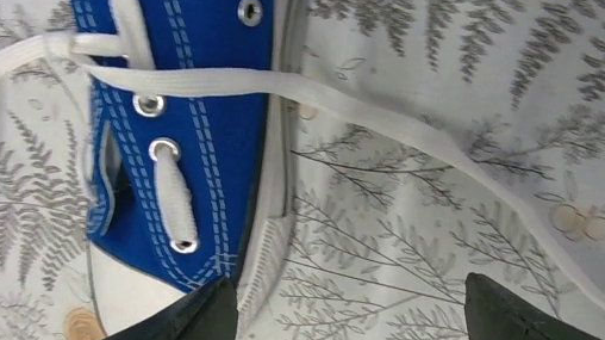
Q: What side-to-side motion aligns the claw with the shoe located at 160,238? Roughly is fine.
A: 7 centimetres left
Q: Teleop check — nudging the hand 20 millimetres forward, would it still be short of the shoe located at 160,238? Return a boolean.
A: true
